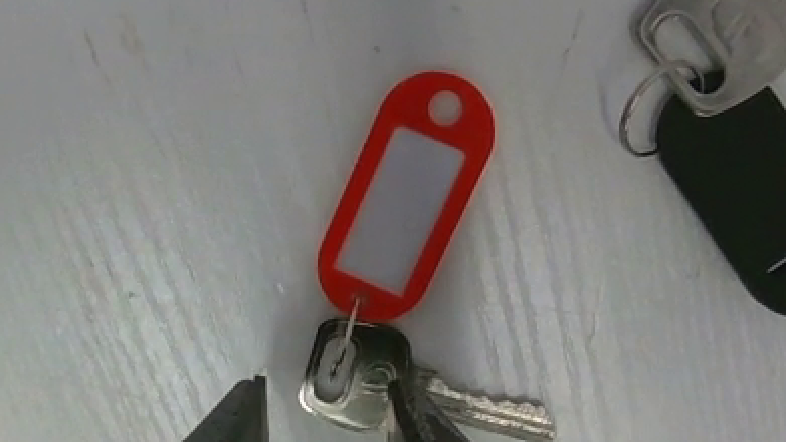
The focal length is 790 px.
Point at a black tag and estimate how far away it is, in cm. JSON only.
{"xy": [746, 171], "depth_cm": 14.0}
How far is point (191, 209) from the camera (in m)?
0.153
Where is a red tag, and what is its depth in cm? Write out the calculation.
Pixel: (429, 143)
Edges: (359, 303), (458, 77)
Apparent span = sqrt((458 - 359)^2 + (303 - 77)^2) = 247 px
Actual span ≈ 4.7 cm
Depth = focal length * actual span / apparent span = 790 * 4.7 / 247 = 15.0 cm
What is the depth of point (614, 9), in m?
0.138
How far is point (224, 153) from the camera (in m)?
0.149
